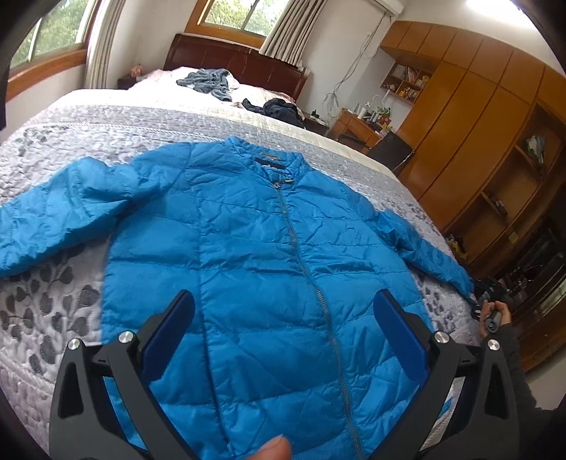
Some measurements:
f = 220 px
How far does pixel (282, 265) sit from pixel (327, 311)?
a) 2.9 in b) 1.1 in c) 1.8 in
a
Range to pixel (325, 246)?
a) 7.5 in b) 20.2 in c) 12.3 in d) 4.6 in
c
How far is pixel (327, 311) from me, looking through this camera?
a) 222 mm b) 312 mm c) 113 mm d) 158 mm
a
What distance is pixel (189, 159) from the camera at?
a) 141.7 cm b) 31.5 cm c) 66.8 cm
b
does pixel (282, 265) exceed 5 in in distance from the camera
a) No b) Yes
b
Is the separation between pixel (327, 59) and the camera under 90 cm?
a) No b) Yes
a
